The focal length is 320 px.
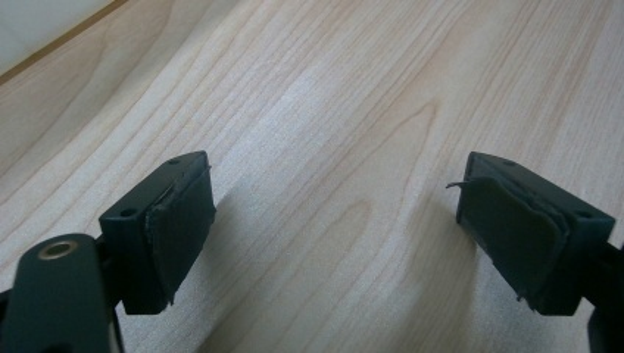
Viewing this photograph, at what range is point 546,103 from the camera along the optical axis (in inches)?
4.73

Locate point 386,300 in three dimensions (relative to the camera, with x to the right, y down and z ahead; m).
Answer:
(0.021, 0.035, 0.091)

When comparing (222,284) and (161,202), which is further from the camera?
(222,284)

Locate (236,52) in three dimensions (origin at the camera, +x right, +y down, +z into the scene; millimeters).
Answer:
(-31, -51, 131)

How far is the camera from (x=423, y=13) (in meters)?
0.141

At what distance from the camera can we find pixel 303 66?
128 millimetres

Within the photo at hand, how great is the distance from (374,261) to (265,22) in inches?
4.28

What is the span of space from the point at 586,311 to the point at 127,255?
0.114 m

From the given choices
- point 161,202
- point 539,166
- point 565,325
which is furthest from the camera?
point 539,166

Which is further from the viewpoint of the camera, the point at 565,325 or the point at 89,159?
the point at 89,159

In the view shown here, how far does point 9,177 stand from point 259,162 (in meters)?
0.084

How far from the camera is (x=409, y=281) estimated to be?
9.3cm

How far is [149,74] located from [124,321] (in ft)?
0.296

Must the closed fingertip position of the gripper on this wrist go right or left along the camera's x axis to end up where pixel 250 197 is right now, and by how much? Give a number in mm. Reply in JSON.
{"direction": "left", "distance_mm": 30}

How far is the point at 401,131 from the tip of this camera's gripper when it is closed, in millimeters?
29

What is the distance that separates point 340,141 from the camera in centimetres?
11.3

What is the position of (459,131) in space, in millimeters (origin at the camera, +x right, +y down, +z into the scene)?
(53, -16, 115)

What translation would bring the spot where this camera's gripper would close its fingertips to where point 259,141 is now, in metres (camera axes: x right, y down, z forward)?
(-0.028, -0.014, 0.001)

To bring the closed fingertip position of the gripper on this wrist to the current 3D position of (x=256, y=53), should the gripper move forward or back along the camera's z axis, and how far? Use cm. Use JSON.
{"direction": "forward", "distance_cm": 1.9}

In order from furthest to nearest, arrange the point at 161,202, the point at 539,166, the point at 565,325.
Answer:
the point at 539,166 > the point at 565,325 > the point at 161,202

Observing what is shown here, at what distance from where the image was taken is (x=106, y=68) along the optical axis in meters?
0.127

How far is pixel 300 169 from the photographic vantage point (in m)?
0.108

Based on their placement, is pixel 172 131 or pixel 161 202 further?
pixel 172 131

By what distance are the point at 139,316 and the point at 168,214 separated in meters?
0.044

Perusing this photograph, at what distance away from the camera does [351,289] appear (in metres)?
0.092

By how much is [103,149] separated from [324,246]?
3.31 inches

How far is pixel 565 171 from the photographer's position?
0.108 m
